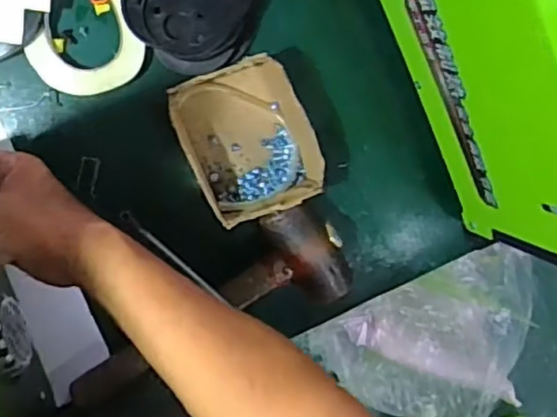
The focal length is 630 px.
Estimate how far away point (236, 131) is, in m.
0.544
